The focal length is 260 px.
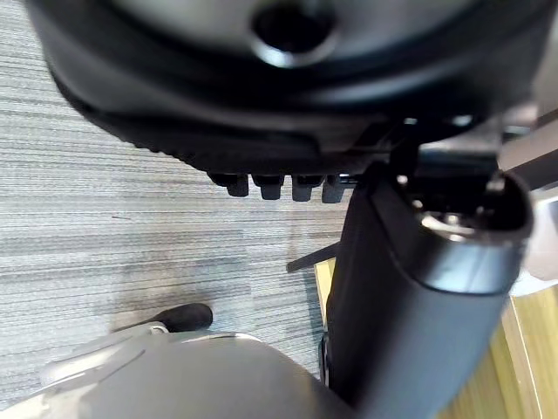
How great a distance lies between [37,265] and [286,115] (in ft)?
1.952

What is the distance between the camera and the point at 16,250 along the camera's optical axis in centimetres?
43.6

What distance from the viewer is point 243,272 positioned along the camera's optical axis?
57.1cm

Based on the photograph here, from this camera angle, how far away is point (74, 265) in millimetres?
463

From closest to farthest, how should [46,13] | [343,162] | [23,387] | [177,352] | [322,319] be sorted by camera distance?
[46,13] → [343,162] → [177,352] → [23,387] → [322,319]

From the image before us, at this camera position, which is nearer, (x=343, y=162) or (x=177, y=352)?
(x=343, y=162)

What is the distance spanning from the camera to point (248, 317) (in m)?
0.557

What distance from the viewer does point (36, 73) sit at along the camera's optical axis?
491 millimetres

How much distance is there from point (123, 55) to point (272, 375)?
79mm

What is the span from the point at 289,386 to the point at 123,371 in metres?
0.064

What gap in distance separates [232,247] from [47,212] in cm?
33.2

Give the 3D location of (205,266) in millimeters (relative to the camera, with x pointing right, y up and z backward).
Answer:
(-177, -91, -543)

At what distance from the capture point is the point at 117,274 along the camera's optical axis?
19.07 inches

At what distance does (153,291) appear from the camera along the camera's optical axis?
0.501m

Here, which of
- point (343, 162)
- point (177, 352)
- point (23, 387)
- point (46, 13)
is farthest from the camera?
point (23, 387)

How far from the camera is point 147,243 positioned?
0.512 m

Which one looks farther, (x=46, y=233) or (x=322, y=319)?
(x=322, y=319)

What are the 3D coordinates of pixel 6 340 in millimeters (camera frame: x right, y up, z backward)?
(-460, -190, -409)

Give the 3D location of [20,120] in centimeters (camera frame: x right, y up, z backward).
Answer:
(-49.5, 18.7, -46.8)

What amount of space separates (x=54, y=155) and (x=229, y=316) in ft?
1.475

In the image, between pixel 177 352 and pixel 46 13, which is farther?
pixel 177 352

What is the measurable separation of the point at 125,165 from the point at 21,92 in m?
0.222

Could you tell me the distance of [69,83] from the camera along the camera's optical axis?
0.045m
